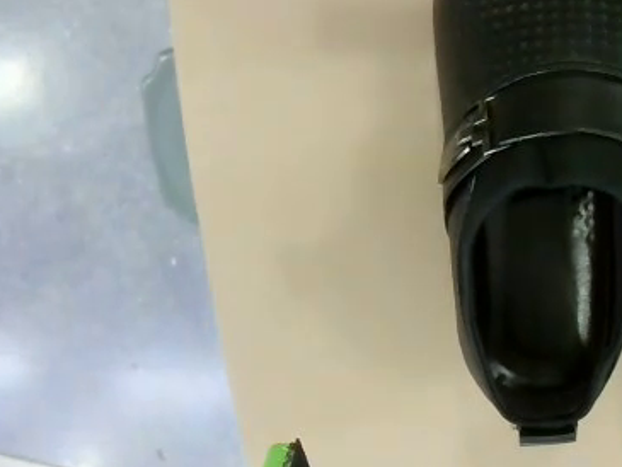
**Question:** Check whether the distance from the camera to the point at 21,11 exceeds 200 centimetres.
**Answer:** no

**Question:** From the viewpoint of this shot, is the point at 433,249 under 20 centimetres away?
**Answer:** no

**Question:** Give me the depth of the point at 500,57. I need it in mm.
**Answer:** 207 millimetres

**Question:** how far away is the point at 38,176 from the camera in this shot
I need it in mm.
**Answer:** 1465 millimetres

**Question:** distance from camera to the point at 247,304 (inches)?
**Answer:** 13.6 inches

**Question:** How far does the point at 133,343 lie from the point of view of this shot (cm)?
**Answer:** 156.1 centimetres

